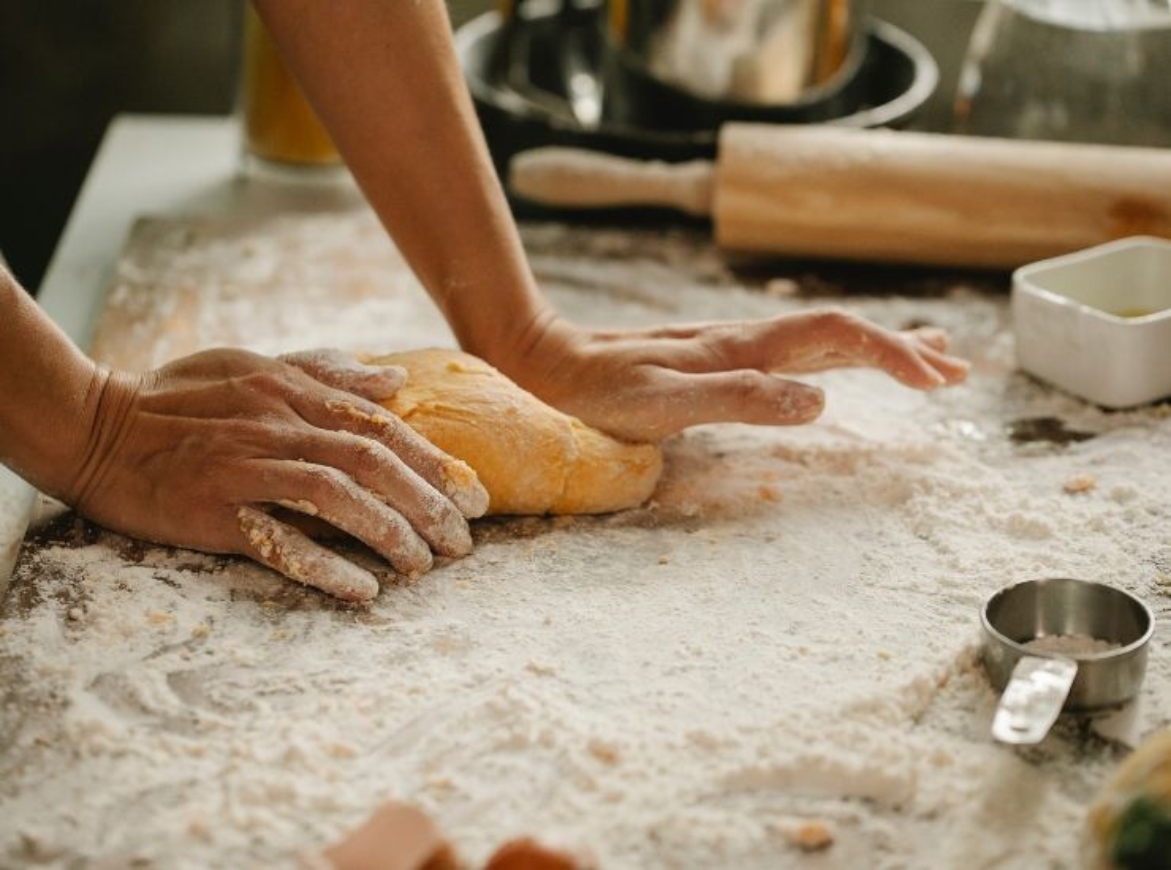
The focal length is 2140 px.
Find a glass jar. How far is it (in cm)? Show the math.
Position in the image: (279, 114)
Opposite edges: (246, 3), (303, 176)
Apparent size = √((303 − 246)² + (176 − 3)²) = 182 px
Real size ≈ 10.5 cm
Distance = focal length × real size / apparent size = 2140 × 10.5 / 182 = 123.5 cm
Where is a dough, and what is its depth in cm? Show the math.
Position in the image: (518, 438)
Opposite edges: (372, 363), (641, 502)
Apparent size = √((641 − 372)² + (502 − 363)²) = 303 px
Real size ≈ 12.5 cm
Distance = focal length × real size / apparent size = 2140 × 12.5 / 303 = 88.3 cm
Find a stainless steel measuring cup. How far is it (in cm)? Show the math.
Position in the image: (1062, 652)
Opposite edges: (997, 688), (1144, 605)
Apparent size = √((1144 − 997)² + (688 − 605)²) = 169 px
Real size ≈ 6.1 cm
Distance = focal length × real size / apparent size = 2140 × 6.1 / 169 = 77.2 cm
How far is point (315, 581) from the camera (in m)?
0.819
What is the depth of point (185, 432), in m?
0.845
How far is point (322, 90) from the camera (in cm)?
95.1
